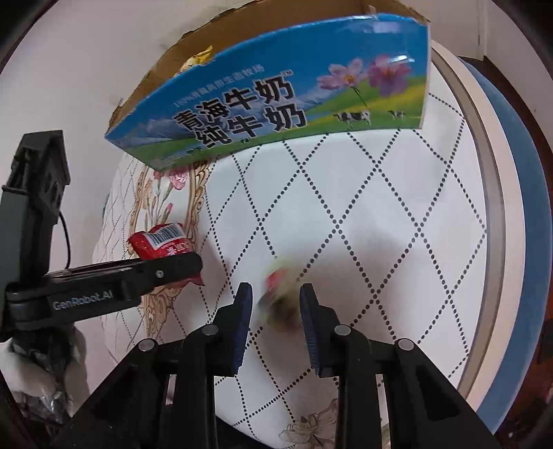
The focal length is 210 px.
Q: is the spot at pixel (421, 89) nearer to camera compared to the small pale snack packet seen at (278, 301)
A: yes
Q: Tell me how far into the scene the spot at pixel (431, 284) sits, measured from the camera. In metres, please.
A: 0.14
Q: how far is the small pale snack packet seen at (278, 301) from the spot at pixel (338, 116) in real life
In metres, please.
A: 0.18
Q: Where along the depth axis is the spot at pixel (338, 116), counting from the camera? In metres, please.
A: 0.17
Q: Let me check the distance from the spot at pixel (245, 121) to the spot at pixel (190, 132). In metres, please.
A: 0.06
Q: Can you see whether the spot at pixel (440, 181) or the spot at pixel (245, 121) is farther from the camera?
A: spot at pixel (245, 121)
